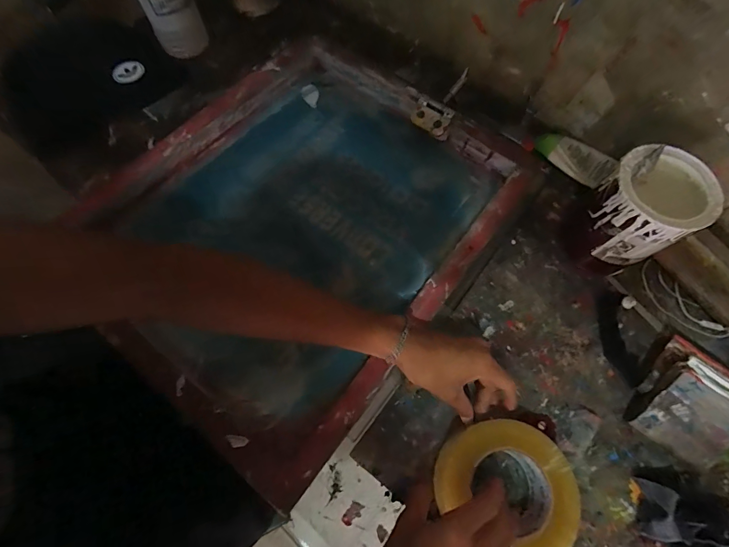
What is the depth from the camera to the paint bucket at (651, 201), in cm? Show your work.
Opposite edges: (565, 248), (713, 171)
Real size parallel to the image plane ≈ 21.3 cm
Size in the image = √((713 - 565)² + (248 - 171)²) = 167 px
Focal length ≈ 360 px
Depth = focal length × real size / size in the image = 360 × 21.3 / 167 = 45.9 cm
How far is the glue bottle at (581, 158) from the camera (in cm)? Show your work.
Opposite edges: (536, 139), (608, 176)
Real size parallel to the image plane ≈ 12.8 cm
Size in the image = √((608 - 536)² + (176 - 139)²) = 81 px
Depth = focal length × real size / size in the image = 360 × 12.8 / 81 = 56.9 cm
